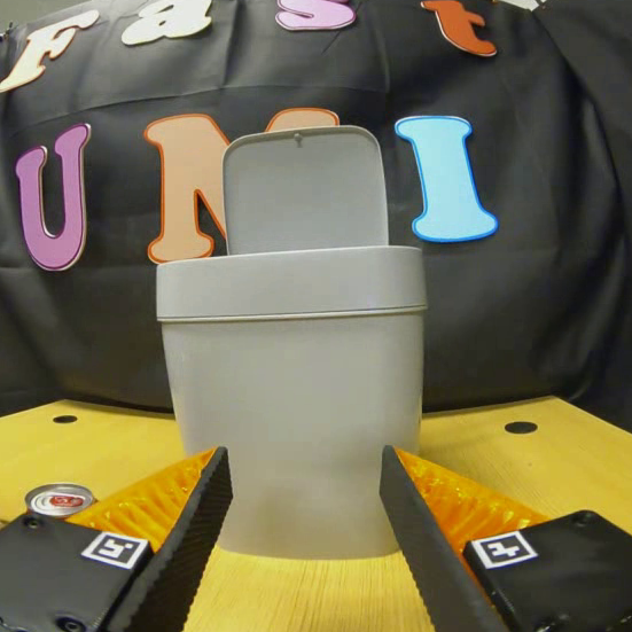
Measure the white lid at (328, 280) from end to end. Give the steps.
Physical size ~ 18.3 cm
Edge pixels: (156, 289), (424, 276)
Size in the image = sqrt((424 - 156)**2 + (289 - 276)**2) = 268 px
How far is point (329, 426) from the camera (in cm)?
23.6
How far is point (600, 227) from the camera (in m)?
0.57
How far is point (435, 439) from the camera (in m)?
0.53
